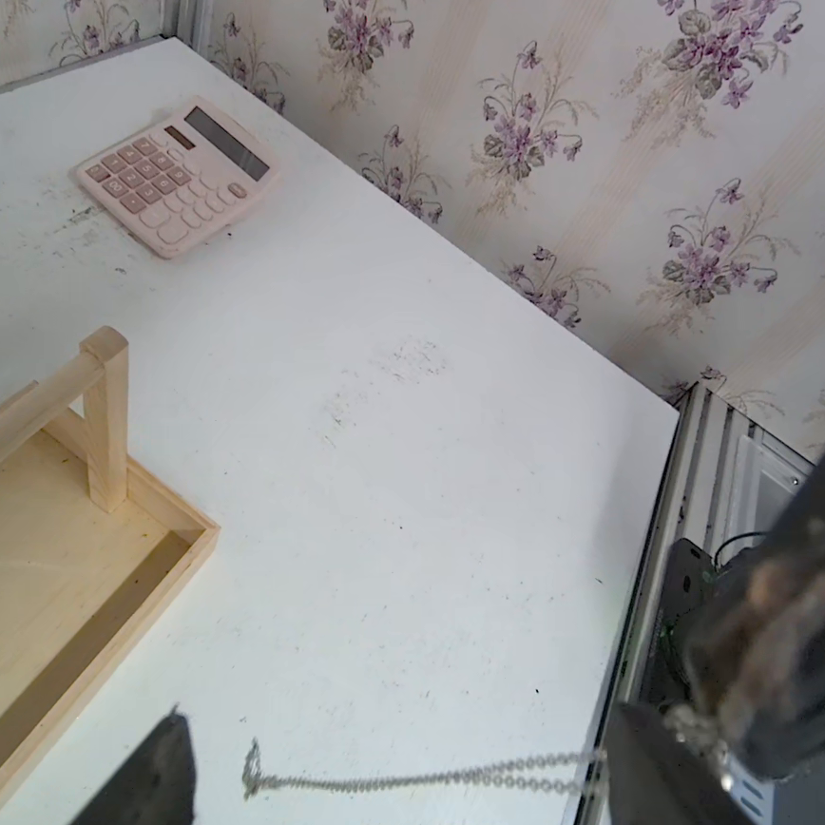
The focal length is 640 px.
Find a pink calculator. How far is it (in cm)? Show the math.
Location: (187, 174)
Edges: (115, 217), (252, 136)
Apparent size = √((252 - 115)² + (217 - 136)²) = 159 px
Real size ≈ 15.1 cm
Distance = focal length · real size / apparent size = 640 · 15.1 / 159 = 60.8 cm
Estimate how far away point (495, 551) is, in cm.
50.9
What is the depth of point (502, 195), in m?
0.73
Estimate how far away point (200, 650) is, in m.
0.39
